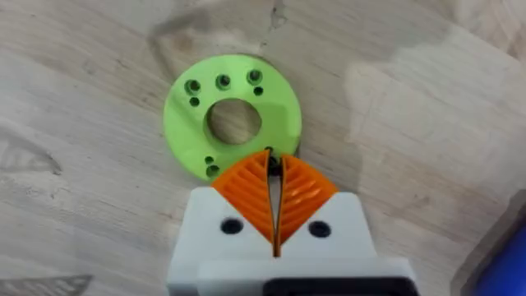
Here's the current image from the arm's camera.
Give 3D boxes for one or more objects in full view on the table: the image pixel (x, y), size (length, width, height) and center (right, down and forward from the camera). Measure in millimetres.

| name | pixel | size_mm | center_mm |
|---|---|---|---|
| green ring disc | [209, 80] | [84, 71, 20] | [-21, -23, 195] |

